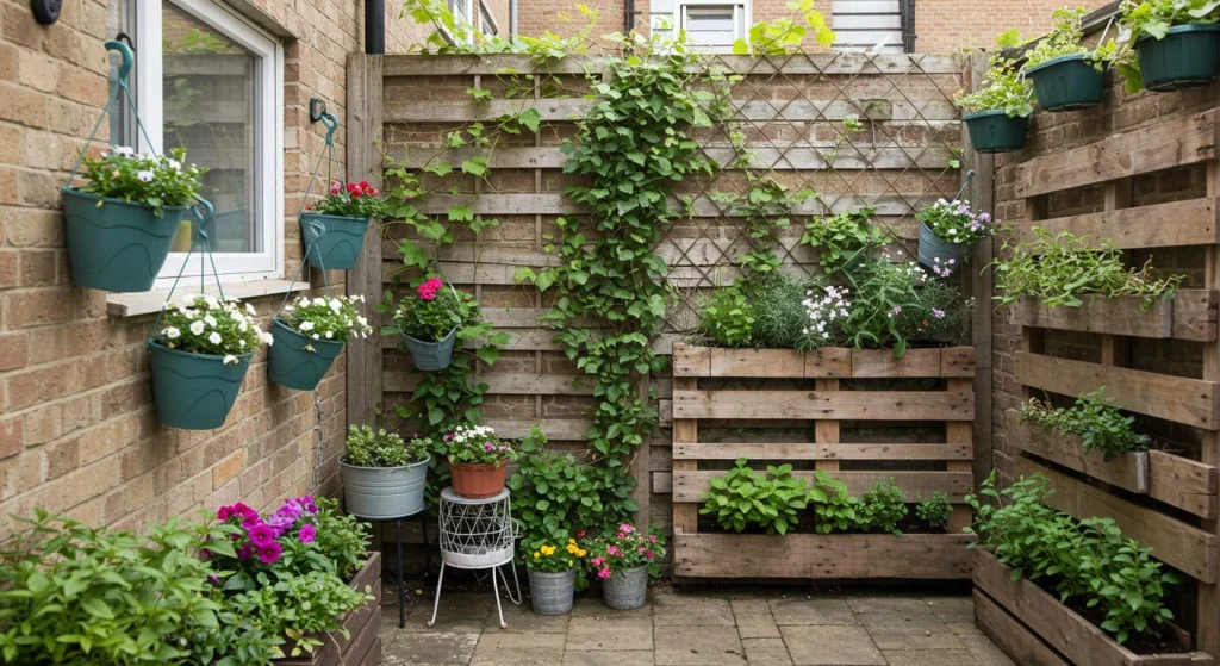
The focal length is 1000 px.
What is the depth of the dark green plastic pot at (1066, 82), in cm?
365.4
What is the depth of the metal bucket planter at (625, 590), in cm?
448.8
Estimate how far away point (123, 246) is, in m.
2.314
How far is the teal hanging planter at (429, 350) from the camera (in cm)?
449.6
